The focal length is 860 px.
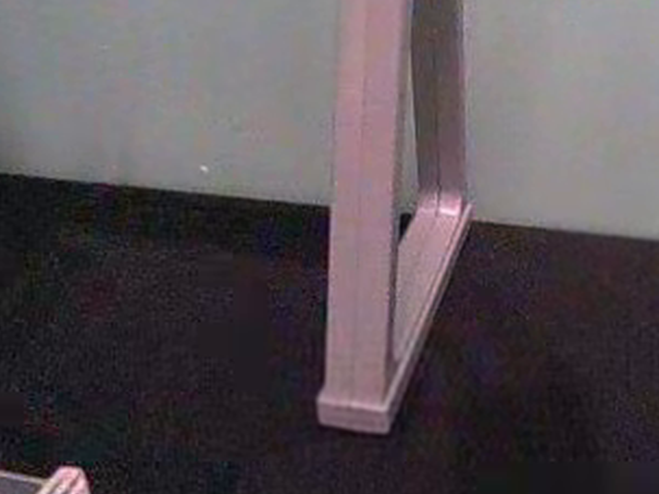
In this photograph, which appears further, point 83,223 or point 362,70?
point 83,223

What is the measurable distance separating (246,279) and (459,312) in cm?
9.8

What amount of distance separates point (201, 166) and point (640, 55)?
0.235 meters

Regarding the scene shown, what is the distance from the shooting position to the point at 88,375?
0.329m

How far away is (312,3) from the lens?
0.418 meters

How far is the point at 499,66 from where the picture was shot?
39.7cm

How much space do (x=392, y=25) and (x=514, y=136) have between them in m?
0.170

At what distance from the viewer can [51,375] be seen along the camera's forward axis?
0.330m

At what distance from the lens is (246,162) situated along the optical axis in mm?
468

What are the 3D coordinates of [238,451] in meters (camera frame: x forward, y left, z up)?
(0.286, 0.030, -0.068)

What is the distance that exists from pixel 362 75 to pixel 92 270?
19.3cm

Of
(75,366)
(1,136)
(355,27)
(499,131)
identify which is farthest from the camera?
(1,136)

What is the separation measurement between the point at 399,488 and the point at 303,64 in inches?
9.39

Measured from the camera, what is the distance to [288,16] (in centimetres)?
42.4

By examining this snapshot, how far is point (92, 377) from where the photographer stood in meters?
0.327

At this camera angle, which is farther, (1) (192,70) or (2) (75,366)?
(1) (192,70)

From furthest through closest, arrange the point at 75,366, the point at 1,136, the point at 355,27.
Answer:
the point at 1,136
the point at 75,366
the point at 355,27

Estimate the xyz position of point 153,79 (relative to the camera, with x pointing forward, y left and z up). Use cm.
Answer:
(46.2, 9.1, 8.7)

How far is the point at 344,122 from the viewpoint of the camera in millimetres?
267

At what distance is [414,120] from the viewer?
381 millimetres

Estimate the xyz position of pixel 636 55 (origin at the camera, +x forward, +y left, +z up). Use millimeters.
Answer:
(376, -137, 86)

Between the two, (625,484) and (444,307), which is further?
(444,307)

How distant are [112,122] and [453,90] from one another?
0.205 m
